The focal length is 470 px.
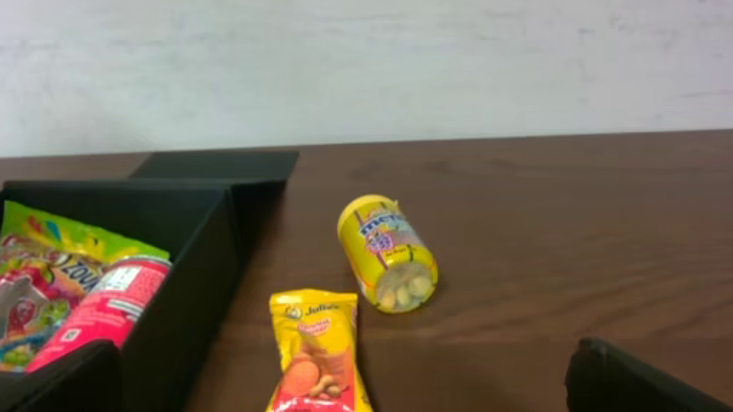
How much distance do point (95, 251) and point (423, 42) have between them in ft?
1.362

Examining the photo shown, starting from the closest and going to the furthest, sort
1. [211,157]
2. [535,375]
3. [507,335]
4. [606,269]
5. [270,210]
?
[535,375] → [507,335] → [606,269] → [270,210] → [211,157]

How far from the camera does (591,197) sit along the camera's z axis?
1.578ft

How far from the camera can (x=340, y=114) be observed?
0.598 m

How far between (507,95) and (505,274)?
29.2 centimetres

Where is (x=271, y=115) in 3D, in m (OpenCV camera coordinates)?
(-0.123, -0.117, 0.597)

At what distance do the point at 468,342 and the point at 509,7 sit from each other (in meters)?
0.396

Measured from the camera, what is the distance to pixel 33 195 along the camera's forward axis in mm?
358

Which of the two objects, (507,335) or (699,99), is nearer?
(507,335)

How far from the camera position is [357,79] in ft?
1.887

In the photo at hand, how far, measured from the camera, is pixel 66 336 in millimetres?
237

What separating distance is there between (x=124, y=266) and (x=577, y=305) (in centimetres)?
31.7

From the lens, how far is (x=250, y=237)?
43.4 centimetres

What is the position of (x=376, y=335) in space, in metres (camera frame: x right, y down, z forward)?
(0.006, 0.090, 0.326)

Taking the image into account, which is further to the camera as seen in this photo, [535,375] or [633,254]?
[633,254]

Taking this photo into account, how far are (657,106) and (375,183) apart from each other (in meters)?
0.376

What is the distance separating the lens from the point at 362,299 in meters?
0.358

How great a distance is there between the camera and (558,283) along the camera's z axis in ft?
1.214

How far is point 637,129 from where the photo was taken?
2.021 feet

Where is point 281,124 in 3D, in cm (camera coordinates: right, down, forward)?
(-11.1, -10.7, 60.3)

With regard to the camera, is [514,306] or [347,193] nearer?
[514,306]

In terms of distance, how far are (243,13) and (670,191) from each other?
49.9 centimetres

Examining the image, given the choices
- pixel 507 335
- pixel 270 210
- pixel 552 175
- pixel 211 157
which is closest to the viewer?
pixel 507 335
